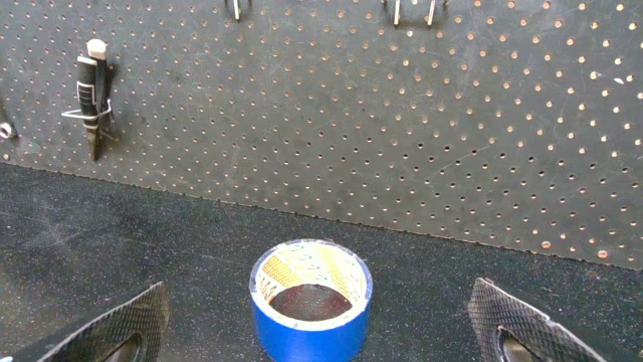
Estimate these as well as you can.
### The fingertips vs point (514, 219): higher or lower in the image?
lower

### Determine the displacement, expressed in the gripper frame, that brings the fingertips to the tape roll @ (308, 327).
left: 0.8 cm, down: 10.0 cm, forward: 6.4 cm

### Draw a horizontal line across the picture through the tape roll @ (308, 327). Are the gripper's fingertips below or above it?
above

